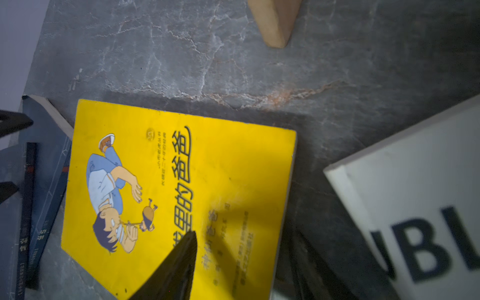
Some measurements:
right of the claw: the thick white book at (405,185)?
yes
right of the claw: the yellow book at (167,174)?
no
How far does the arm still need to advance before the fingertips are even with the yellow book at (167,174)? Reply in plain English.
Depth-wise, along the approach, the yellow book at (167,174) lies in front of the fingers by 0.035m.
